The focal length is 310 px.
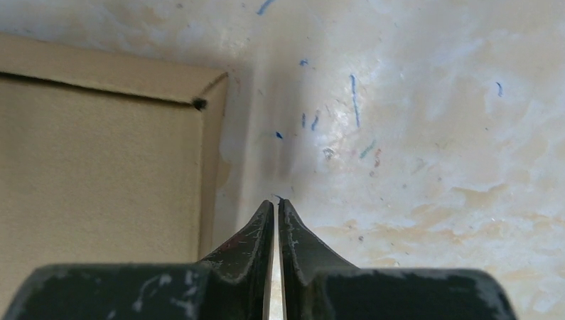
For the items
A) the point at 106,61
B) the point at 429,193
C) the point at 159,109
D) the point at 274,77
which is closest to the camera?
the point at 159,109

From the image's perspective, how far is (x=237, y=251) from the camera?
0.085m

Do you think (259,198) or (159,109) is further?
(259,198)

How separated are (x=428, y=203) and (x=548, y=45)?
8.7 centimetres

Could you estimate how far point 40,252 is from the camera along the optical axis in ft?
0.361

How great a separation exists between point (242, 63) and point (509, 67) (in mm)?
119

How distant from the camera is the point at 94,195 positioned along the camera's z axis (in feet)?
0.334

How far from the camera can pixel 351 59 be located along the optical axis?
0.135m

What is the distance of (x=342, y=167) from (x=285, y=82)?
0.168ft

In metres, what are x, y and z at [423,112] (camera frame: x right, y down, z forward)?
(0.066, -0.022, 0.144)

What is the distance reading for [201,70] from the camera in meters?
0.129

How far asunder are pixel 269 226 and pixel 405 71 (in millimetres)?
91

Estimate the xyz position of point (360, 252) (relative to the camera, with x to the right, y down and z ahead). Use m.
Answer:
(0.045, 0.053, 0.177)

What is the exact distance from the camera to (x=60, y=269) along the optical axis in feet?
0.110

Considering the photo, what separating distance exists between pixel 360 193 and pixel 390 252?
44 millimetres

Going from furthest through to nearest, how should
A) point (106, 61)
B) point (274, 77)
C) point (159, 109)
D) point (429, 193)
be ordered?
point (429, 193) → point (274, 77) → point (106, 61) → point (159, 109)

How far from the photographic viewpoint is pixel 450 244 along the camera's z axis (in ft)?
0.572

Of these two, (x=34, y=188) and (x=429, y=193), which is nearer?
(x=34, y=188)

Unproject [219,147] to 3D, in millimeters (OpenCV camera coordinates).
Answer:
(-31, -6, 152)

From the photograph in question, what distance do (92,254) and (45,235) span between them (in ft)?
0.055

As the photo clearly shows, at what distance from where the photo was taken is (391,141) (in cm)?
15.0

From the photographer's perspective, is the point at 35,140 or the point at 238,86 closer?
the point at 35,140

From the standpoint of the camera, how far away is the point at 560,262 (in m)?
0.179
